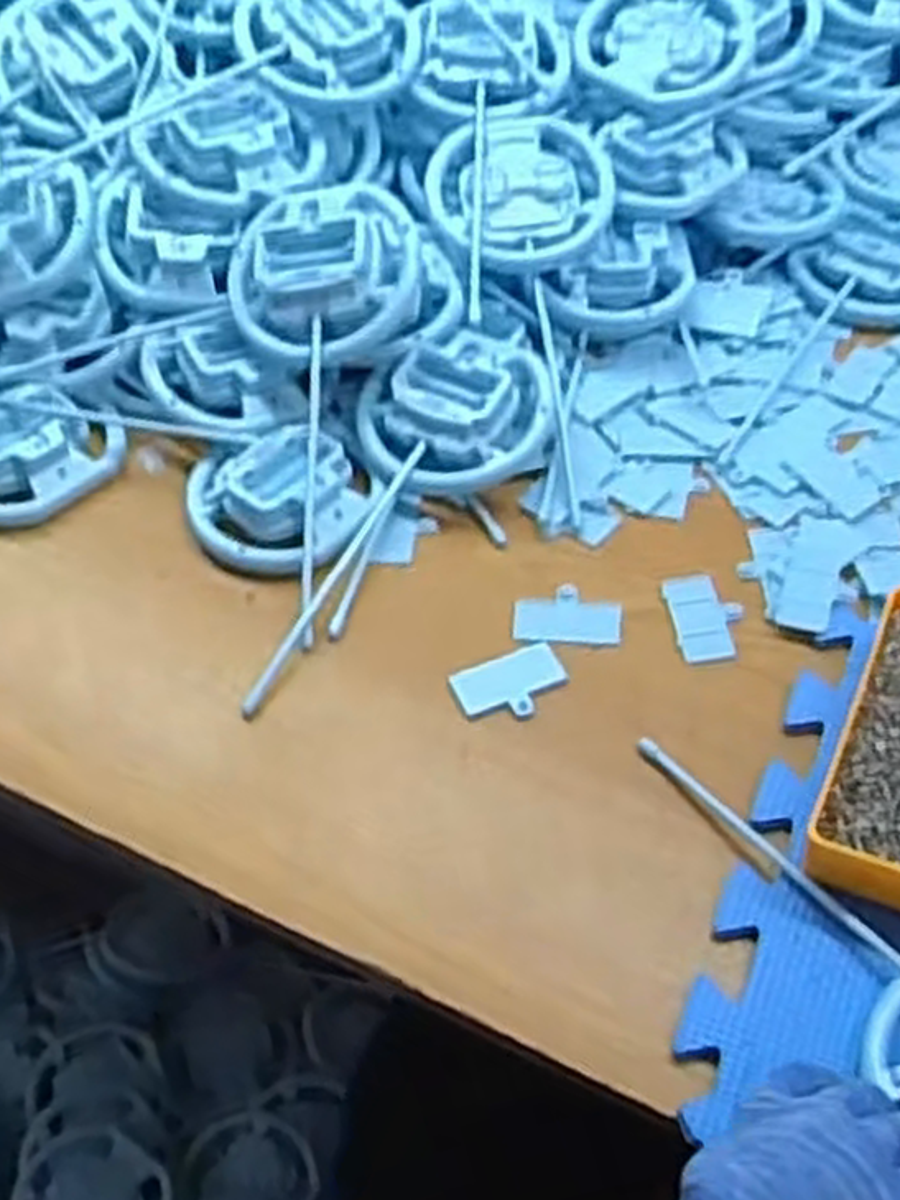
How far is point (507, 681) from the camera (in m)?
0.600
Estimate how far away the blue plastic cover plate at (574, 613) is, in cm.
62.8
